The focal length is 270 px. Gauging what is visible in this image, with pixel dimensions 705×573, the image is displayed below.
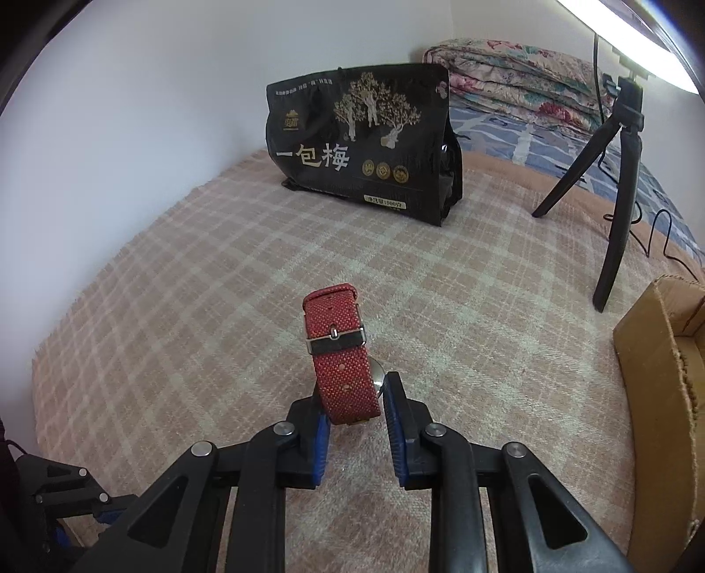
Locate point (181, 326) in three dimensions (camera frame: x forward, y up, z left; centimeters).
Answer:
(20.2, -1.7, 15.0)

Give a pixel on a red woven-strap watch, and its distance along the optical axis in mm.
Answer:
[342,357], 86 mm

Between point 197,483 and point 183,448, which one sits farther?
point 183,448

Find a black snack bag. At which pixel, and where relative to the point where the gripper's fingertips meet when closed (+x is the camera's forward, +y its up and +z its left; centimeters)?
(361,146), offset (10.7, 19.5, -0.6)

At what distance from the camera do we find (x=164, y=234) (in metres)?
0.321

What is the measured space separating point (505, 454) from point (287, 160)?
354mm

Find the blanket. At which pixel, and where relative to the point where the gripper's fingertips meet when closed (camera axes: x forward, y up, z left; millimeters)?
[198,287], offset (101, 55, 150)

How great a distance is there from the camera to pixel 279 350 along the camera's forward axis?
17.6 centimetres

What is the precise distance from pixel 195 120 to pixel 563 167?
0.721 metres

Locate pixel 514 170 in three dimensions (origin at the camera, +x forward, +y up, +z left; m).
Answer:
(0.315, 0.202, -0.238)

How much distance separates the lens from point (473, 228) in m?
0.234

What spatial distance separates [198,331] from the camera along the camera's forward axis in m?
0.196

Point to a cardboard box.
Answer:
(661, 388)

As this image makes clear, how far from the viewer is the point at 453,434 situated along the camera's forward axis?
2.92 inches

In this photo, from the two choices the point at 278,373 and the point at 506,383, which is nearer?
the point at 506,383

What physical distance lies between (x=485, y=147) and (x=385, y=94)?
34.5 cm

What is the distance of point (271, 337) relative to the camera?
183 millimetres

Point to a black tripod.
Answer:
[627, 178]

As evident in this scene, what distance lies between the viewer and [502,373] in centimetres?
14.2

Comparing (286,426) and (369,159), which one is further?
(369,159)

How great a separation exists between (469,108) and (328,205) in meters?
0.869

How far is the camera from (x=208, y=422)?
0.146 m
